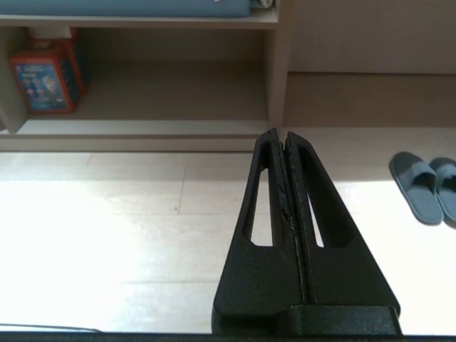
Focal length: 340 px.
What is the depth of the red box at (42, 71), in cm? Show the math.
Physical size ≈ 20.1 cm
Edges: (35, 49), (56, 113)
Size in the image = √((56 - 35)² + (113 - 49)²) = 67 px
Depth = focal length · physical size / size in the image = 340 · 20.1 / 67 = 102.0 cm
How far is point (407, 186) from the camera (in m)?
1.000
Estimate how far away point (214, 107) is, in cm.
116.4
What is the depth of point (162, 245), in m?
0.846
